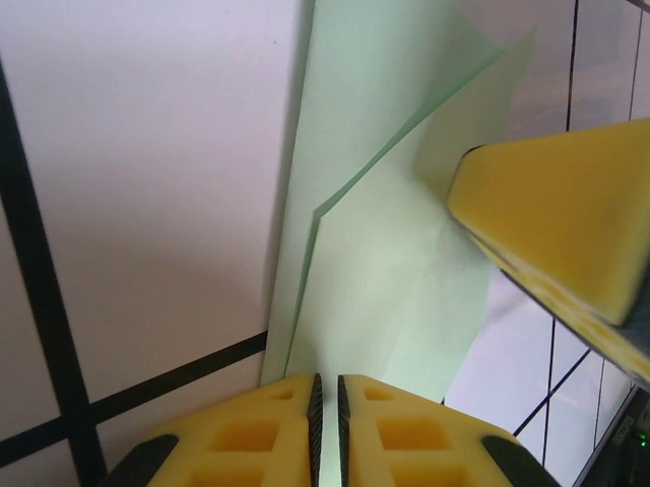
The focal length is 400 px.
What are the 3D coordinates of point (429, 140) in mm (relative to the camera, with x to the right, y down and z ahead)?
(30, -30, 113)

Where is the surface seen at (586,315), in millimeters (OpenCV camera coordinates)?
(49, 13, 74)

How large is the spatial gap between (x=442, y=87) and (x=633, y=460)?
14.55 inches

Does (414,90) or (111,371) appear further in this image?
(414,90)

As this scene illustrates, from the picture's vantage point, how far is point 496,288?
0.153 meters

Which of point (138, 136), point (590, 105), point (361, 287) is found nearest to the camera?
point (138, 136)

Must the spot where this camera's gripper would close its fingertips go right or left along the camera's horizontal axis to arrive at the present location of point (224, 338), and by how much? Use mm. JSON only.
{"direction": "left", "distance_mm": 21}

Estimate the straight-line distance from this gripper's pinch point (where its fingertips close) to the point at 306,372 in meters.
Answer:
0.007

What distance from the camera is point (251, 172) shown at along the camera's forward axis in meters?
0.077

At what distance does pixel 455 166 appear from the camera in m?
0.123

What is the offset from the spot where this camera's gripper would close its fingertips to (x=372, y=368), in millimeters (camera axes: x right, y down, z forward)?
(12, 0, 16)

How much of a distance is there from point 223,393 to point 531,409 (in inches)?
7.02

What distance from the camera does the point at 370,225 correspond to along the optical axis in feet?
0.332

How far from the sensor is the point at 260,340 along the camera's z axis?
0.276 feet

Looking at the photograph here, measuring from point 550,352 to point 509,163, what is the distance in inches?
6.56

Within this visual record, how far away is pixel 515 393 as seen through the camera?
181 mm

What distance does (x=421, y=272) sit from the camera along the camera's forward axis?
0.119 metres

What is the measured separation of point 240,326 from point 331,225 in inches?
1.20

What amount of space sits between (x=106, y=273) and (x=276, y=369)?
0.042 m

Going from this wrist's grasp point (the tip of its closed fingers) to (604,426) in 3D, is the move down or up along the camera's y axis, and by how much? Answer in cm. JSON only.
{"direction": "down", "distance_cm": 10.8}

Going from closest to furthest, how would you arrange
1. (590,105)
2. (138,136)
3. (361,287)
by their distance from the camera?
1. (138,136)
2. (361,287)
3. (590,105)

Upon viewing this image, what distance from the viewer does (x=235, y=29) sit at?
0.071 m

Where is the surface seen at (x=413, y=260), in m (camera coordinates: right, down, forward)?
(0.026, 0.004, 0.115)

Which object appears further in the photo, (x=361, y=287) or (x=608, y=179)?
(x=361, y=287)

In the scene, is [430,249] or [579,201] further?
[430,249]

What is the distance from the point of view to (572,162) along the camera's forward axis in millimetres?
70

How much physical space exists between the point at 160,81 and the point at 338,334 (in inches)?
2.63
